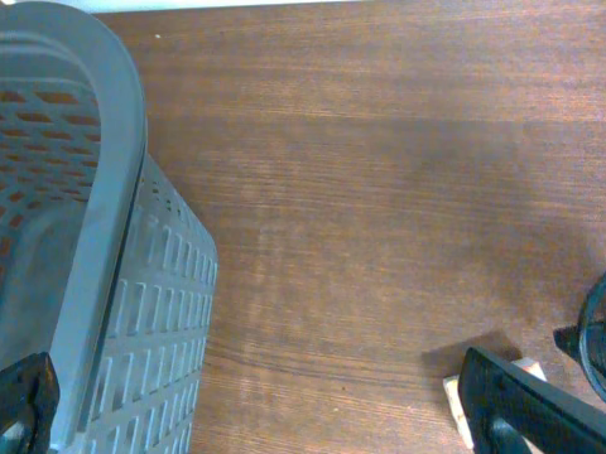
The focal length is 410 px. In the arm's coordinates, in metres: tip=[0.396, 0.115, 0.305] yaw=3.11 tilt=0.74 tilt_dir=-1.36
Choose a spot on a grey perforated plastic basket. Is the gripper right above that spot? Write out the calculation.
Grey perforated plastic basket: at (11, 180)
Spot straight below the gripper: (329, 344)
Offset right in the picture ≈ -0.287 m
Offset up in the picture ≈ 0.146 m
Picture right, in the arm's axes = (cos(yaw), sin(yaw)) = (cos(3.11), sin(3.11)) = (-1.000, 0.032)
Picture up, in the arm's axes = (-sin(yaw), cos(yaw)) = (-0.032, -1.000)
Move = offset right × picture right + offset up × picture up = -0.287 × (-1.000, 0.032) + 0.146 × (-0.032, -1.000) = (0.282, -0.155) m
Goal = tip + move = (0.396, 0.115) + (0.282, -0.155) = (0.678, -0.040) m
Length of the move = √(0.282² + (-0.155)²) = 0.322 m
Lined up (within 0.02 m)? 0.322 ≥ 0.02, so no
